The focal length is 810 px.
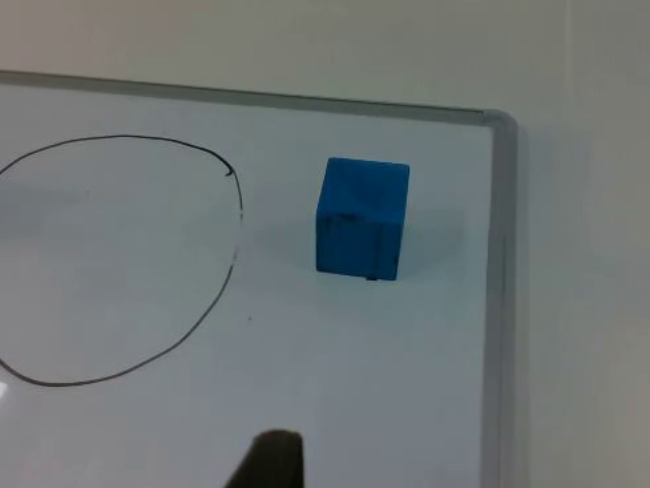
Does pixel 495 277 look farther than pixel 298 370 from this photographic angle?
Yes

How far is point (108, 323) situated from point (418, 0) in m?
0.405

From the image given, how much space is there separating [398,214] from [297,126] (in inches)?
6.38

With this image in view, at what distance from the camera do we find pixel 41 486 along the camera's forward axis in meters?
0.403

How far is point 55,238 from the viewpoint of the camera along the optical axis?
51.7cm

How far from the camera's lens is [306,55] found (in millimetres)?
655

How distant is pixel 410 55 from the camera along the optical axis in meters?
0.652

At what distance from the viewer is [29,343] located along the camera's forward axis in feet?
1.518

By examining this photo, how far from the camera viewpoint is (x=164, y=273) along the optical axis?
0.496m

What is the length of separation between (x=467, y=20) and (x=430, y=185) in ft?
0.688

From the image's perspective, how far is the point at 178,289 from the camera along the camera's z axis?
487 millimetres

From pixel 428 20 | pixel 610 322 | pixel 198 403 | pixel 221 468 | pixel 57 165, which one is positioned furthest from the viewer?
pixel 428 20

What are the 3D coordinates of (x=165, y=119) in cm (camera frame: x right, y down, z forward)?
(-11.6, -9.1, 59.6)

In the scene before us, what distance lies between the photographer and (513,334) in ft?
1.512

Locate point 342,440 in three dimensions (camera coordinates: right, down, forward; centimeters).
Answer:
(0.9, 10.2, 41.5)

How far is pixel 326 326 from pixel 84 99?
11.04 inches

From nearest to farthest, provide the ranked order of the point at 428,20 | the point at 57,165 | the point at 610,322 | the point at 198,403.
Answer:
the point at 198,403 → the point at 610,322 → the point at 57,165 → the point at 428,20

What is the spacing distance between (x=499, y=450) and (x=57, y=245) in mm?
295

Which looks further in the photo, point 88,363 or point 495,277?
point 495,277

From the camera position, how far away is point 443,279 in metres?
0.488

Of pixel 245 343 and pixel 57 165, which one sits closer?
pixel 245 343

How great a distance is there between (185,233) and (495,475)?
9.55 inches

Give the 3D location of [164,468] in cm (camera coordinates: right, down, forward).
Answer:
(-8.1, 11.3, 40.7)
